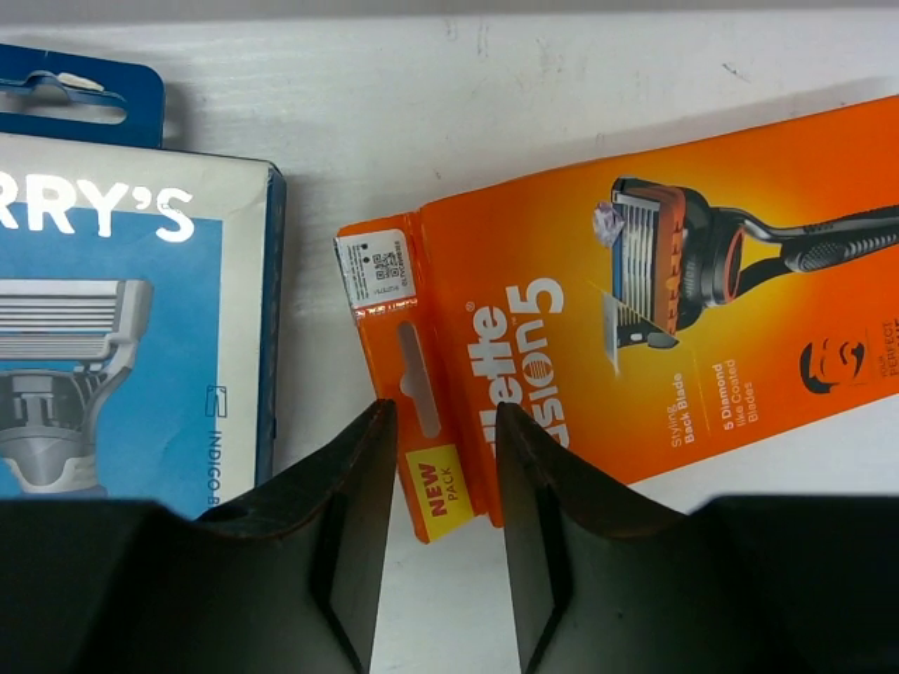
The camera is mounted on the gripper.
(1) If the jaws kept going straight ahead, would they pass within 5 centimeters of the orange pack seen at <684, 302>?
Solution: no
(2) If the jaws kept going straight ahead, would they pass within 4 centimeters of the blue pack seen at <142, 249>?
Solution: no
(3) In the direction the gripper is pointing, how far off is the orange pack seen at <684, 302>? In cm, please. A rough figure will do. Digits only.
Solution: 3
